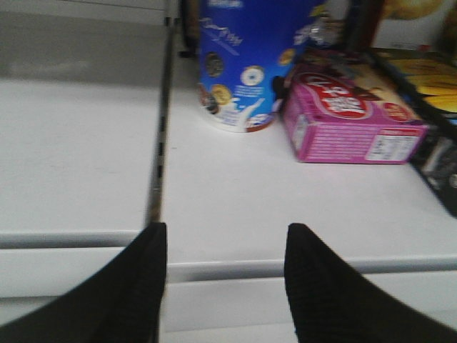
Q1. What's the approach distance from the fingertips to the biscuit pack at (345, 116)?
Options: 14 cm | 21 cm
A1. 14 cm

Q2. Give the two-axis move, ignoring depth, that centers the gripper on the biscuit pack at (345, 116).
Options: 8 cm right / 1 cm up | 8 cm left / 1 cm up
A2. 8 cm right / 1 cm up

